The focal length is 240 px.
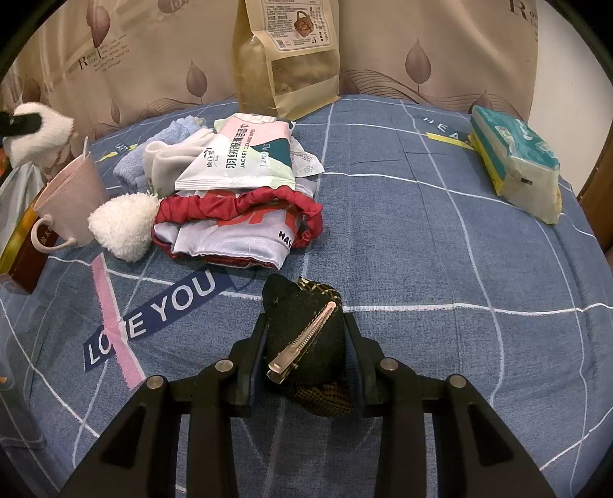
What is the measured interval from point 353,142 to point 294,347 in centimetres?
21.4

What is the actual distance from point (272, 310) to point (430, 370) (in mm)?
90

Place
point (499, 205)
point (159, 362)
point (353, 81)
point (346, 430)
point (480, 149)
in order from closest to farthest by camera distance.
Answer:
1. point (346, 430)
2. point (159, 362)
3. point (499, 205)
4. point (480, 149)
5. point (353, 81)

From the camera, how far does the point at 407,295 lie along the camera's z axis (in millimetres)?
129

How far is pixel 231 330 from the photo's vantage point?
0.129 m

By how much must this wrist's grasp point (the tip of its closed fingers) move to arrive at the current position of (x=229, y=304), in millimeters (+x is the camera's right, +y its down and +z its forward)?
(-48, -9, 9)

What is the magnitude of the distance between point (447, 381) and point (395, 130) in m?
0.280

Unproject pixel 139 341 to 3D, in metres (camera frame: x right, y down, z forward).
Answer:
(-0.112, 0.055, 0.123)

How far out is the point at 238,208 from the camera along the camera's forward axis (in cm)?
14.6

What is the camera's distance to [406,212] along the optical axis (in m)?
0.165

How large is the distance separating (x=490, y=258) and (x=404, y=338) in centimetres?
9.9

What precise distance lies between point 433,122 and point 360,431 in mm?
381

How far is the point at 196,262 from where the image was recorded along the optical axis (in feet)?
0.515

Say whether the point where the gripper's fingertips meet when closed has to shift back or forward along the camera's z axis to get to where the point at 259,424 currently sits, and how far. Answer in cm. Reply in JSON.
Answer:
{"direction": "back", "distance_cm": 3.2}

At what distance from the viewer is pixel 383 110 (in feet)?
0.935

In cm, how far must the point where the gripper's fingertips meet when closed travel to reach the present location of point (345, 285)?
3.1

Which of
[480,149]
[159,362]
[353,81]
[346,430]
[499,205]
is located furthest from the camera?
[353,81]

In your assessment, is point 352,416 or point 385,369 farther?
point 352,416

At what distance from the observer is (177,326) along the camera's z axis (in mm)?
130

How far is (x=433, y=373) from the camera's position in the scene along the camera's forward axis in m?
0.103

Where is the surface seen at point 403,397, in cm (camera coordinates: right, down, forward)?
(3.0, 4.2, 5.9)

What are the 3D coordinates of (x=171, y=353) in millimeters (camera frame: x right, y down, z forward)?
(-83, 57, 120)

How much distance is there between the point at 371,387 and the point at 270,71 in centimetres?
34.3

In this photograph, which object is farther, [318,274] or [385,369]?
[318,274]

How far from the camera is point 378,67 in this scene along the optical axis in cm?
31.6

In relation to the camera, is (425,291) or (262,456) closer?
(262,456)

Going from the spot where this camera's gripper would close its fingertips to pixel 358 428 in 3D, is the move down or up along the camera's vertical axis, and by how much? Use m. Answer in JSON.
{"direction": "down", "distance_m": 0.048}
